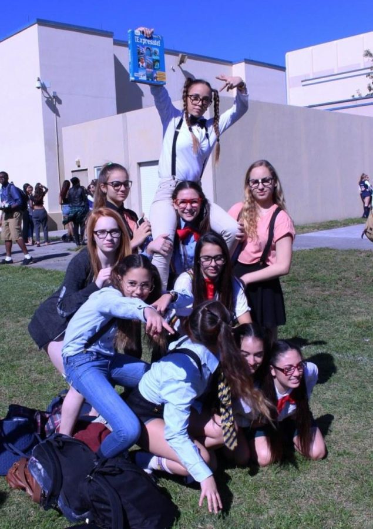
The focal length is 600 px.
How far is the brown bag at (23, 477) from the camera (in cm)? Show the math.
Opposite edges: (18, 460), (38, 503)
True size ≈ 25.1 cm
Apparent size = √((38 − 18)² + (503 − 460)²) = 47 px
Distance = focal length × true size / apparent size = 600 × 25.1 / 47 = 320.4 cm
